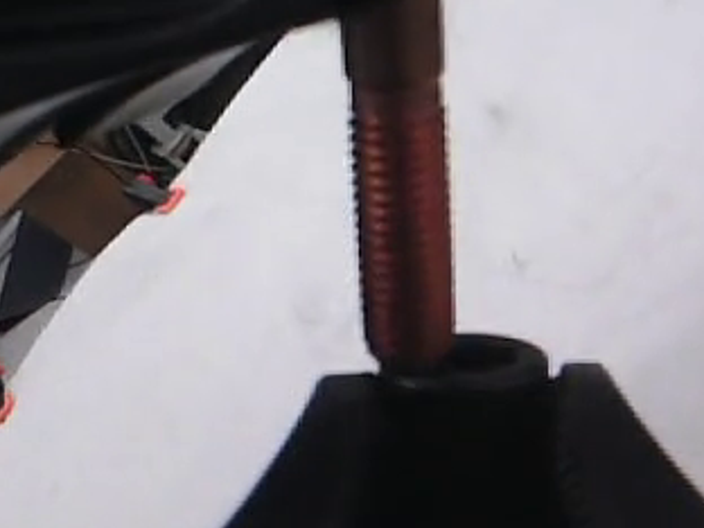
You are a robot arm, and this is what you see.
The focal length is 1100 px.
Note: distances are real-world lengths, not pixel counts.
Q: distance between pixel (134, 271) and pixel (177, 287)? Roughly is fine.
54 millimetres

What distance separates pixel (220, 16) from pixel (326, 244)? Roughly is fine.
445 millimetres

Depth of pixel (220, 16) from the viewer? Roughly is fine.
104 millimetres

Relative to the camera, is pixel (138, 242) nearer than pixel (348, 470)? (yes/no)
No

